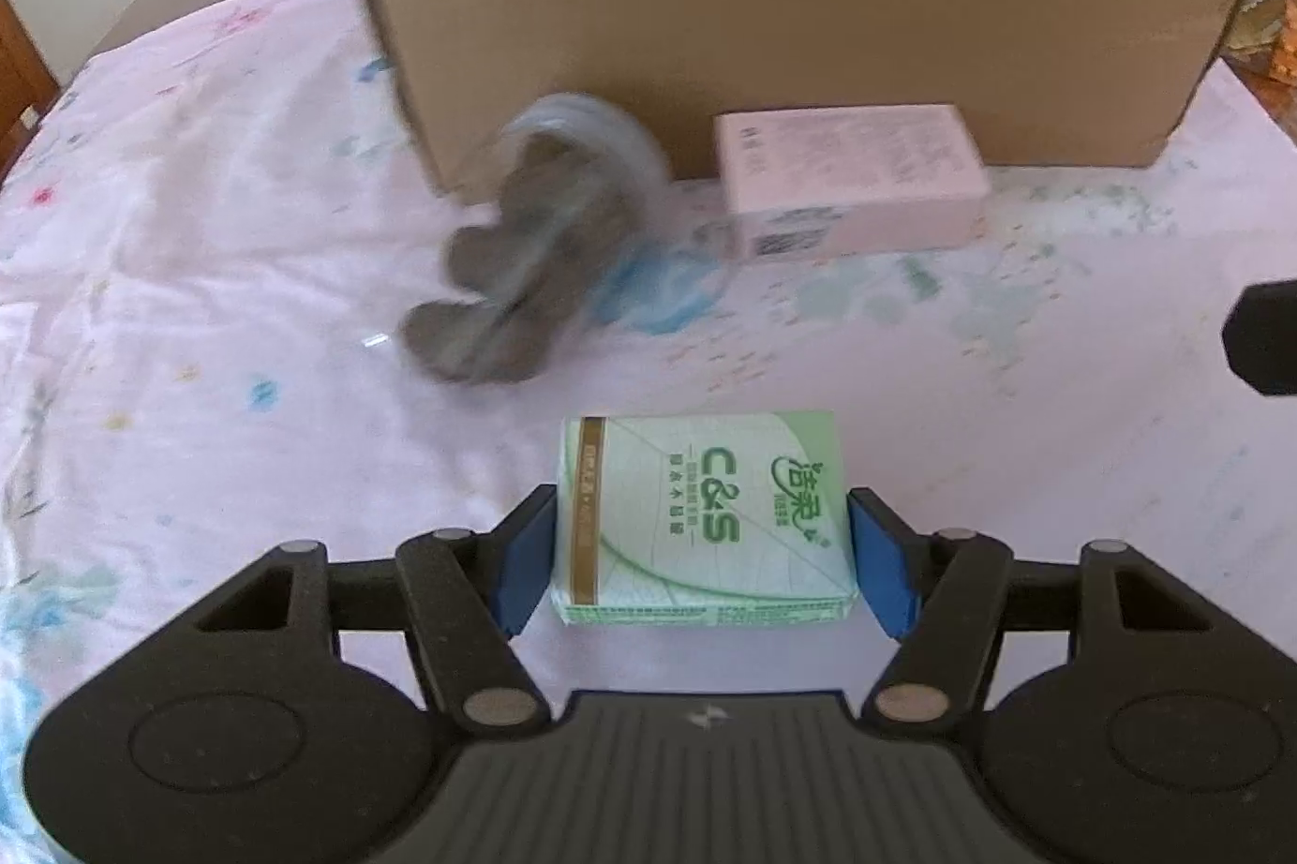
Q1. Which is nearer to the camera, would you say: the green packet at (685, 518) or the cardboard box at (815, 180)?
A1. The green packet.

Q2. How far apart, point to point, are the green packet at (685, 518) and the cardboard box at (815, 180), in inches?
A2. 4.2 inches.

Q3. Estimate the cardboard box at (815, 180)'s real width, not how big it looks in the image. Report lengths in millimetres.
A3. 46 millimetres.

